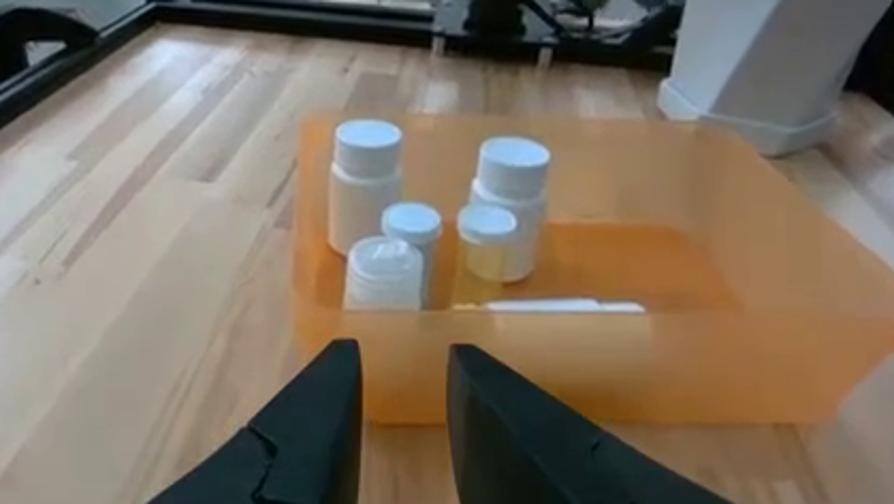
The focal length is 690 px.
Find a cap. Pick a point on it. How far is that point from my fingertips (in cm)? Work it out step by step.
Where the fingertips would meet: pixel (413, 381), depth ≈ 11.0 cm
Cap: pixel (511, 167), depth ≈ 34.6 cm
Ahead = object depth - fingertip depth = 34.6 - 11.0 = 23.6 cm
Right of the fingertips ≈ 7.1 cm
Down from the fingertips ≈ -6.6 cm
Straight-line distance = √(ahead² + right² + down²) = √(23.6² + 7.1² + (-6.6)²) = 25.5 cm
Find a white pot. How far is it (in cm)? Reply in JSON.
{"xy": [777, 22], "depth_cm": 48.1}
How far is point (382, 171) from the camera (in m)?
0.369
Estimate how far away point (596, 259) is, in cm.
40.8
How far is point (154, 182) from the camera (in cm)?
46.6
